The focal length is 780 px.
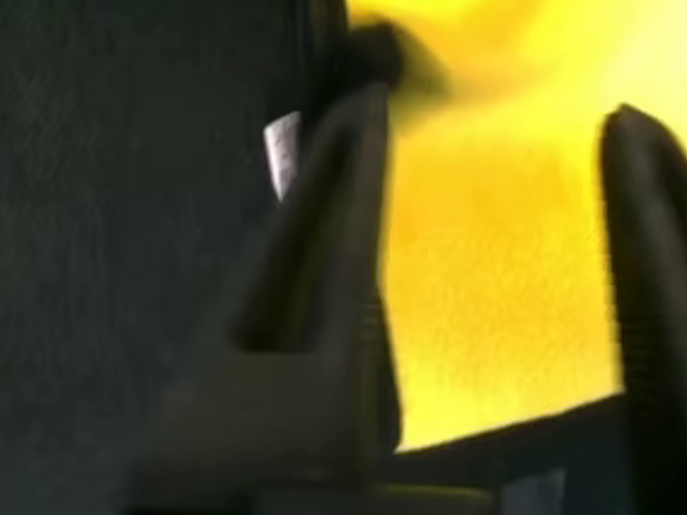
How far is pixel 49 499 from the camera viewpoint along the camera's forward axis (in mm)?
194

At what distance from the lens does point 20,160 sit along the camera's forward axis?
0.182 metres

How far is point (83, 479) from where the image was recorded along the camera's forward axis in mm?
194

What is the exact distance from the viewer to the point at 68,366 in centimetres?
19.0

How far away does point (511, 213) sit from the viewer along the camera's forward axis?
0.192 m

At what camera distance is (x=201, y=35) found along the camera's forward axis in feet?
0.599

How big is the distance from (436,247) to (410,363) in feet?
0.093

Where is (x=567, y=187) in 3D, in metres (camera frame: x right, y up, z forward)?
(0.057, 0.018, 0.194)

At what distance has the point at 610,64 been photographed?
0.196 meters

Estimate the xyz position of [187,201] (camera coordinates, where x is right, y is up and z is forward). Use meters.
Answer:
(-0.036, 0.014, 0.189)

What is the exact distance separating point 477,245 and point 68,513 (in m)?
0.116

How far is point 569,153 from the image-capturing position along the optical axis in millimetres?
194

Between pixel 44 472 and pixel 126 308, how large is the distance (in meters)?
0.042

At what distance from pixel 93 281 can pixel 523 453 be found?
4.81 inches

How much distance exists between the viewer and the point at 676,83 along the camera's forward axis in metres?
0.200

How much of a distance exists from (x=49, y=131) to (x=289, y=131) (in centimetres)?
5.4

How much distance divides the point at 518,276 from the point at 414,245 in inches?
1.12

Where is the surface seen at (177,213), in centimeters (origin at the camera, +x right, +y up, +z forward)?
(-3.9, 1.1, 18.9)
